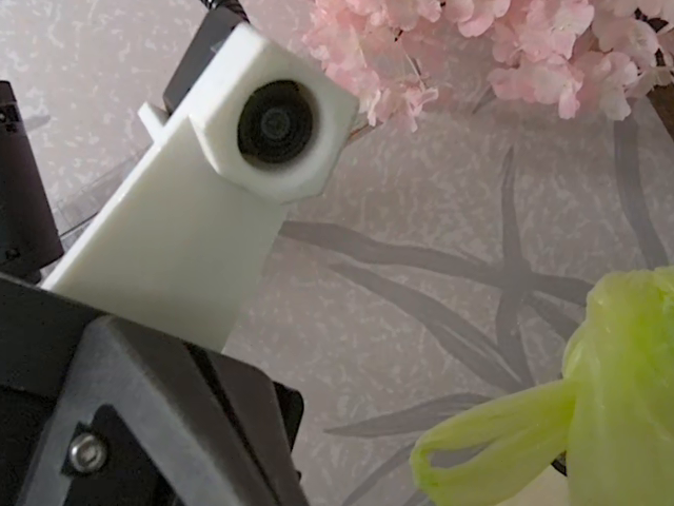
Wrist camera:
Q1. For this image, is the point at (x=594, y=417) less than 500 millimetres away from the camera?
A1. Yes

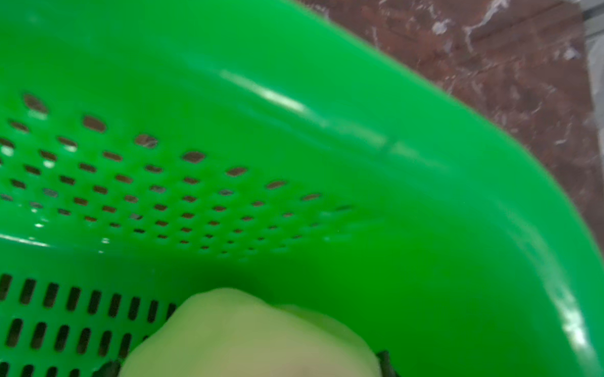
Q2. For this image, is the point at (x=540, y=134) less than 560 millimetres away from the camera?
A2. Yes

